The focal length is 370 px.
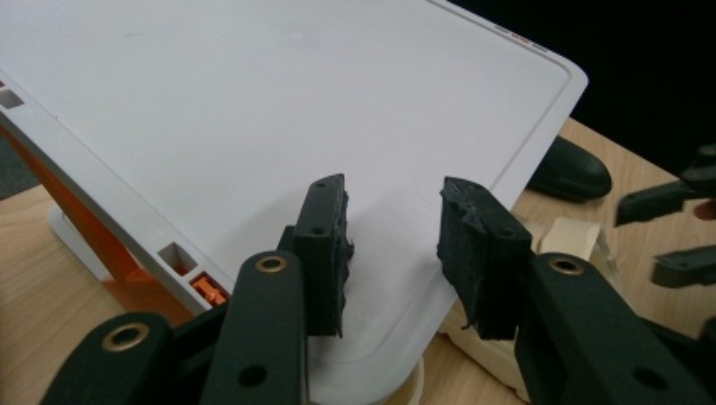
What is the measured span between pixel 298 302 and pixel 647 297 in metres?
0.406

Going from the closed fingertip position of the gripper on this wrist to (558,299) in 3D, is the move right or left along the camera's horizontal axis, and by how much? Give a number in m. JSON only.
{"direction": "right", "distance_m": 0.023}

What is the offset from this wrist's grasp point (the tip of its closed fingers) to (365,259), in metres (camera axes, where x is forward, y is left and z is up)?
(-0.005, 0.007, -0.009)

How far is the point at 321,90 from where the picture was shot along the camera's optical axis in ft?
0.518

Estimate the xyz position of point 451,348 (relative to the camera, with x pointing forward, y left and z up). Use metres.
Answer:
(0.274, -0.070, -0.109)

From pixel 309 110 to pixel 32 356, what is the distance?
8.98 inches

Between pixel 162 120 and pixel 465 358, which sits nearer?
pixel 162 120

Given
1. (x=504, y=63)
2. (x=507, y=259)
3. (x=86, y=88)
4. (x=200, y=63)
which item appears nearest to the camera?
(x=507, y=259)

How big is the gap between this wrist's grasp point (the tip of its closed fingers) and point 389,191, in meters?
0.018

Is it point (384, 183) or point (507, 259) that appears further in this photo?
point (384, 183)

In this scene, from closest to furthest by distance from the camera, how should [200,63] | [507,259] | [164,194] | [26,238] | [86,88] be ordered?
[507,259]
[164,194]
[86,88]
[200,63]
[26,238]

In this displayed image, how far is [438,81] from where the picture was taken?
7.19 inches

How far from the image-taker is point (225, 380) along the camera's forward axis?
4.6 cm

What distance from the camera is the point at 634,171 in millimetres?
475

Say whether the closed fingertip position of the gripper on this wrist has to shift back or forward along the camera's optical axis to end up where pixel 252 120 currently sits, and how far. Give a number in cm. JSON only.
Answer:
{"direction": "forward", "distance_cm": 2.3}

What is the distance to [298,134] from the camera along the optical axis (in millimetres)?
137

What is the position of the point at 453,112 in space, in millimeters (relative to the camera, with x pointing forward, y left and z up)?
(167, -43, 41)

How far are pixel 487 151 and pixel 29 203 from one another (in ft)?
1.085

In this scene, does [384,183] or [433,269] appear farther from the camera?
[384,183]

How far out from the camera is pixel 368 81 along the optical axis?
0.170m

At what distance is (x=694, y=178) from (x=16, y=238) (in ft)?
1.484

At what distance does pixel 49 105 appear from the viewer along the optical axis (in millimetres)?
120

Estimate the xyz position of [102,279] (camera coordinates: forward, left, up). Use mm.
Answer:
(234, 164, -49)

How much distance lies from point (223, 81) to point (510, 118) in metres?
0.129

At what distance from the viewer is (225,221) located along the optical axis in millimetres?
106

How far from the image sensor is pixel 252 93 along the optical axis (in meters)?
0.147

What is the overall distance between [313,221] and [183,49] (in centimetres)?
12.4
